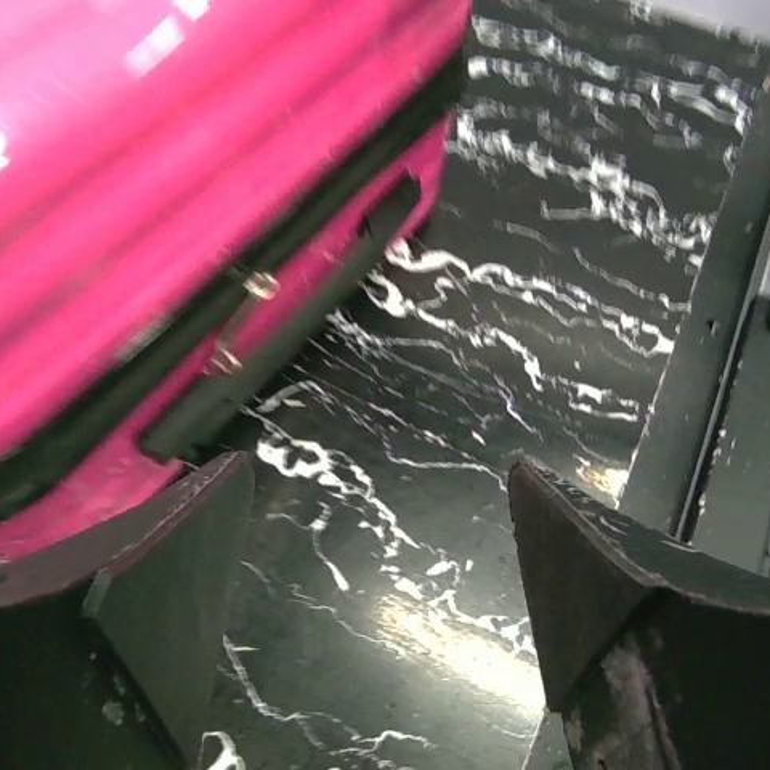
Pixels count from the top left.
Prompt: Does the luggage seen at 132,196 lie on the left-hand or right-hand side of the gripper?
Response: left

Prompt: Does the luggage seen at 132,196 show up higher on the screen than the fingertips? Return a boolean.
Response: true

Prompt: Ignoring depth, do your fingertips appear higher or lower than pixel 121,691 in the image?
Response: higher

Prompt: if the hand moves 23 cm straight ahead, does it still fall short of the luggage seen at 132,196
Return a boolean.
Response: false

